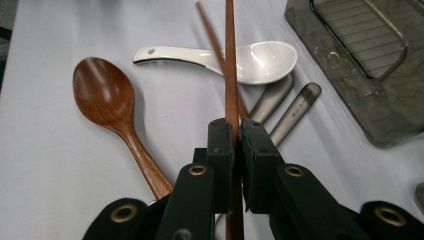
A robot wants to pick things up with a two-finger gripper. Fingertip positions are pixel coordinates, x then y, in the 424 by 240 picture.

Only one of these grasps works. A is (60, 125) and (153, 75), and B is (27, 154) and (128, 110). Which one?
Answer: A

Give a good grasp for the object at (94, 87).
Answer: [[75, 139], [158, 93]]

